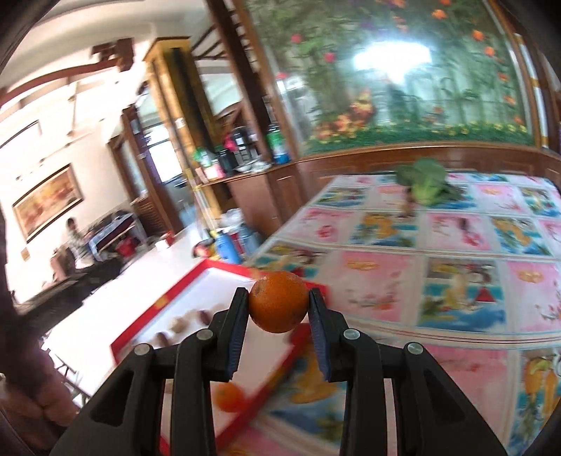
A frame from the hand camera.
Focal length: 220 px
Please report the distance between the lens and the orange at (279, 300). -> It's roughly 0.102 m from the lens.
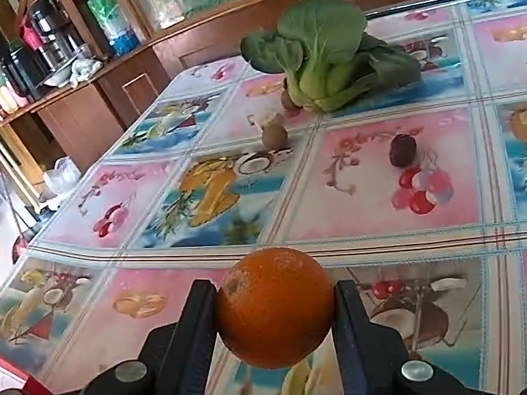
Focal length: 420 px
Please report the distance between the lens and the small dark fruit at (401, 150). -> It's roughly 0.262 m from the lens.
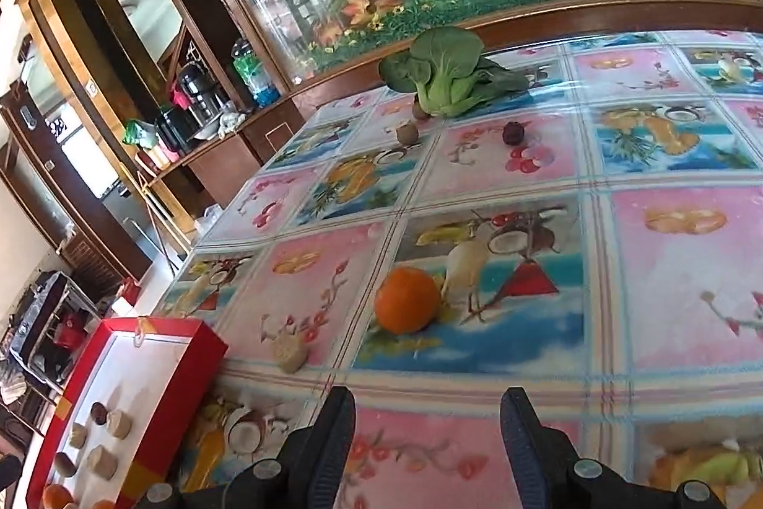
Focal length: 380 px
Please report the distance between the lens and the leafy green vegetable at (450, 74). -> It's roughly 0.339 m from the lens.
